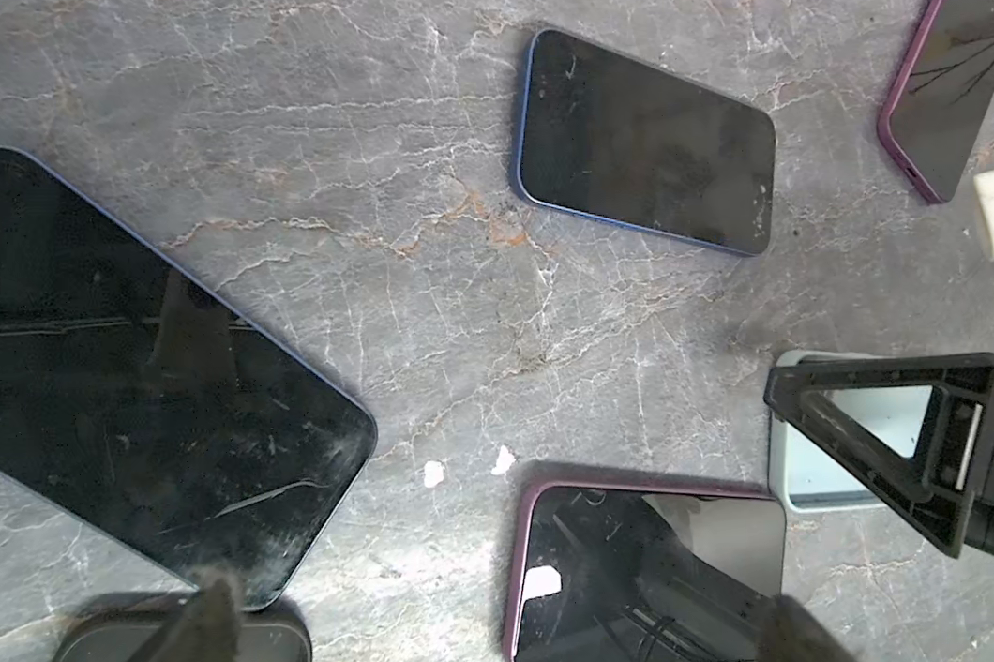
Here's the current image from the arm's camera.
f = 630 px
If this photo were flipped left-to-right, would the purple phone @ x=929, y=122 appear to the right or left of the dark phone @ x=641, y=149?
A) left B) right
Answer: A
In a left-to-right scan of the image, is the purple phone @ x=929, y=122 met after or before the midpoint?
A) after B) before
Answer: A
